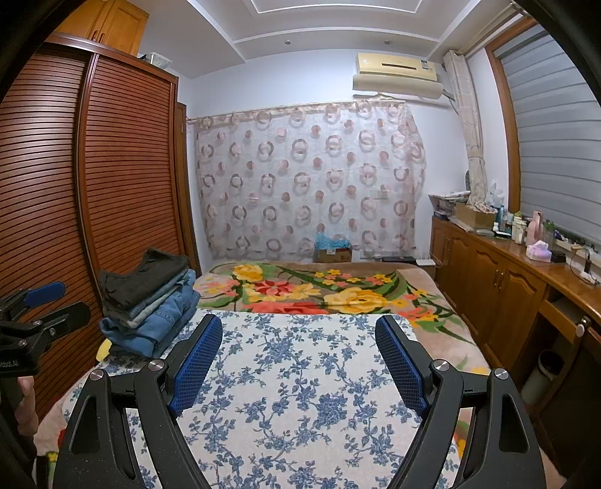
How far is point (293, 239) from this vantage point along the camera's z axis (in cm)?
227.9

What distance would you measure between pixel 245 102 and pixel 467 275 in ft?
8.027

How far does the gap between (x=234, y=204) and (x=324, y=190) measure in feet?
2.946

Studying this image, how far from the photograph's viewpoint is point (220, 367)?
1.218ft

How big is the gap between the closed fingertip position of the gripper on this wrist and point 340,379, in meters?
0.263

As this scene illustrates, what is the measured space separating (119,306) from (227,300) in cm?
74.4

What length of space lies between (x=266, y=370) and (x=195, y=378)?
301mm

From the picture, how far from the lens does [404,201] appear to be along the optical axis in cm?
196.2

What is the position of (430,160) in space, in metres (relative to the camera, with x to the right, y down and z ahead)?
(1.216, -0.918, 1.818)

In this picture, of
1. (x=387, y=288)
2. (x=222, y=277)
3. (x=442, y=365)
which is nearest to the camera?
(x=442, y=365)

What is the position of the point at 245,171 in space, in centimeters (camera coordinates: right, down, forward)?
(-50.5, -86.8, 218.6)

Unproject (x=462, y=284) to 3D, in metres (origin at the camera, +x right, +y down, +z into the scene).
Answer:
(1.175, 0.168, 1.411)

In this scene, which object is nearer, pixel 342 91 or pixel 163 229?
pixel 163 229

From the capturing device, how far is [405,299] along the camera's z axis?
1035 millimetres

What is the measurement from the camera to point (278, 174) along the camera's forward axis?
84.34 inches

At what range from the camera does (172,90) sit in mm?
1074

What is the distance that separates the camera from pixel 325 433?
242 mm

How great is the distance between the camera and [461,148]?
5.576 feet

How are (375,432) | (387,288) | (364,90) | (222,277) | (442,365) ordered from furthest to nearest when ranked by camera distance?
1. (364,90)
2. (222,277)
3. (387,288)
4. (375,432)
5. (442,365)

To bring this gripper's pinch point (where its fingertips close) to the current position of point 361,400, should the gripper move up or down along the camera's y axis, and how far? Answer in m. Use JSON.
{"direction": "down", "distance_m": 0.160}

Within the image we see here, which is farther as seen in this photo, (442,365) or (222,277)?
(222,277)

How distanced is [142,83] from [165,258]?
1.141 m

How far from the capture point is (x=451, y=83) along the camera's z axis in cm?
137.8

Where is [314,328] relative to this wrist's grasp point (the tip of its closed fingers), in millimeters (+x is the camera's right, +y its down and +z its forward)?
(33, 101, 347)

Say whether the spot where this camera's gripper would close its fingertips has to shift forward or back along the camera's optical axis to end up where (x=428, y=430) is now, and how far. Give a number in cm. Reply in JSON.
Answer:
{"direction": "back", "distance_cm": 7.6}

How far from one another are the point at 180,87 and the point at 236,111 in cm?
74.0

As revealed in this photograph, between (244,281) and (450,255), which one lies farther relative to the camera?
(450,255)
